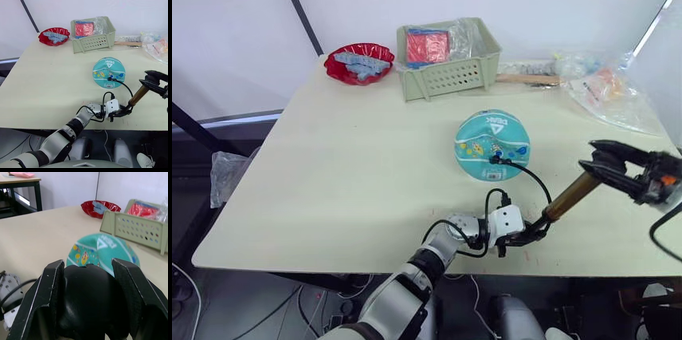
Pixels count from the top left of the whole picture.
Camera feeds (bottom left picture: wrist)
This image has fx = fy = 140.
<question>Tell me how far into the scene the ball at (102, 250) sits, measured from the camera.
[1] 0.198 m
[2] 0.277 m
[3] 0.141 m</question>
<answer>2</answer>
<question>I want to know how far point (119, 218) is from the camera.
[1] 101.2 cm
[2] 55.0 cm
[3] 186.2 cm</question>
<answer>2</answer>
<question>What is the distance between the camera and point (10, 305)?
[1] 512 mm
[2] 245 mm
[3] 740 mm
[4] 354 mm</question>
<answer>2</answer>
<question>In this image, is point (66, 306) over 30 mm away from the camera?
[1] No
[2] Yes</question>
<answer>2</answer>
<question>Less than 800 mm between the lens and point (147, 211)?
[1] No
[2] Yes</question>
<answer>2</answer>
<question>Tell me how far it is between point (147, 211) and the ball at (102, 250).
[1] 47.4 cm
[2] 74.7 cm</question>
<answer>1</answer>
